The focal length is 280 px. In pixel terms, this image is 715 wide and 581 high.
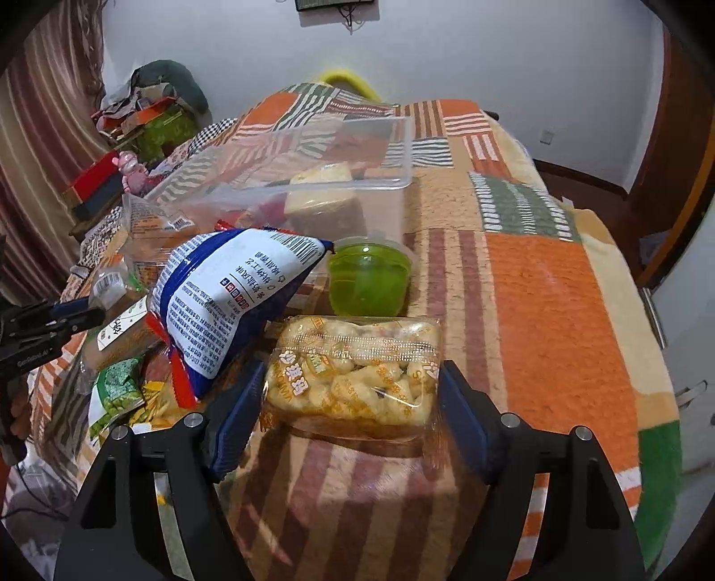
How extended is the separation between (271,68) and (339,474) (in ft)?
5.745

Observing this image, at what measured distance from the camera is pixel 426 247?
20.0 centimetres

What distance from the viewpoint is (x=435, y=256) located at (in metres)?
0.192

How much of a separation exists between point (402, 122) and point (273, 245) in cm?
19.2

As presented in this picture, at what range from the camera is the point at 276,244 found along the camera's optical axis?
12.7cm

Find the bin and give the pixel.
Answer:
(286, 179)

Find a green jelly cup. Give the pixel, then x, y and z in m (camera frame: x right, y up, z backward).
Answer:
(369,277), at (0.011, 0.010, -0.151)

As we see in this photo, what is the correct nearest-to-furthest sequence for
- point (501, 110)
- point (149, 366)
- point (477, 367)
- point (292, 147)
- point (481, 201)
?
point (477, 367) < point (149, 366) < point (481, 201) < point (292, 147) < point (501, 110)

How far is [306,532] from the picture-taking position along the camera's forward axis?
0.278ft

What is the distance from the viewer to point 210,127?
0.885 metres

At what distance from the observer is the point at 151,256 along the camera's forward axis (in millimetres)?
148

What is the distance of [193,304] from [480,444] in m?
0.118

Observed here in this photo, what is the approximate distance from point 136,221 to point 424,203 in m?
0.236

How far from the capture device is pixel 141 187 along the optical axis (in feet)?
2.697

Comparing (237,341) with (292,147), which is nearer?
(237,341)

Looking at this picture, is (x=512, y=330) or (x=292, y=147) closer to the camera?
(x=512, y=330)

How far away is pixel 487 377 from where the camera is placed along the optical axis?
128mm

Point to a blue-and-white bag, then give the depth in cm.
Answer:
(233, 295), 11.1 cm

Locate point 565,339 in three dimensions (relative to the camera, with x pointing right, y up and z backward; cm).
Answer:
(13.4, -2.6, -13.1)

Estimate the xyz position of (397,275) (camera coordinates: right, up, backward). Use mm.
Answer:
(27, 12, -152)
